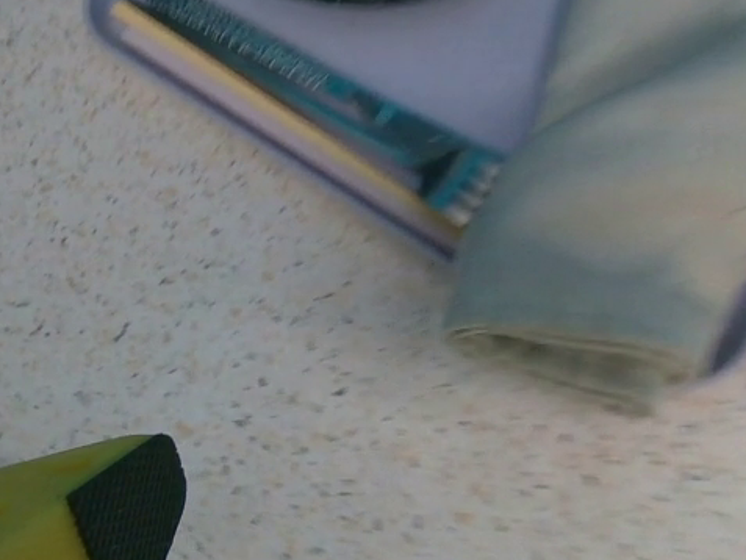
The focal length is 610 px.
The left/right displacement of the folded cloth at column 667, row 218 relative to the tool tip is 0.062 m right.
The axial distance from the jaws to the folded cloth at column 667, row 218 is 0.110 m.
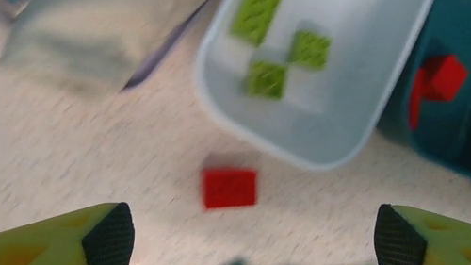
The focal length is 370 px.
The left/right displacement of the white tray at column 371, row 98 relative to the tool tip is 0.104 m right.
The axial distance from the jaws to the red brick is 0.274 m.
